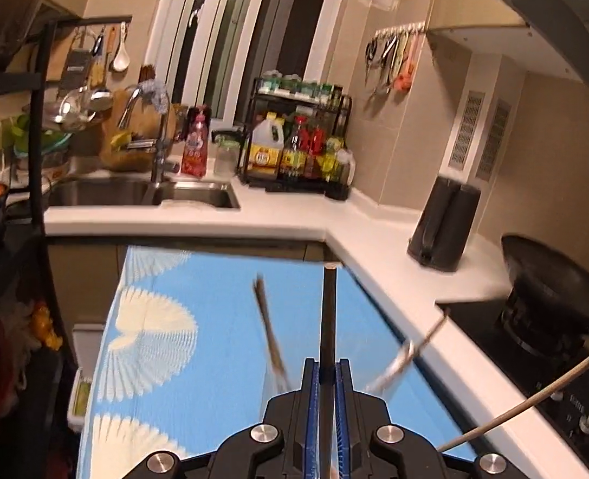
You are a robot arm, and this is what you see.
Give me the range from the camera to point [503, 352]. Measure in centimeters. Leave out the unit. 51.9
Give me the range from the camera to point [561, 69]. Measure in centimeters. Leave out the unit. 66.9
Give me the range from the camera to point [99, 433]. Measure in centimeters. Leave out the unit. 30.5
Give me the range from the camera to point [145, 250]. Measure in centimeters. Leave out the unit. 67.7
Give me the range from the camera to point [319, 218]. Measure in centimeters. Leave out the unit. 103.2
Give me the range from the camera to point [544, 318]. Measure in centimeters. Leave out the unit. 50.6
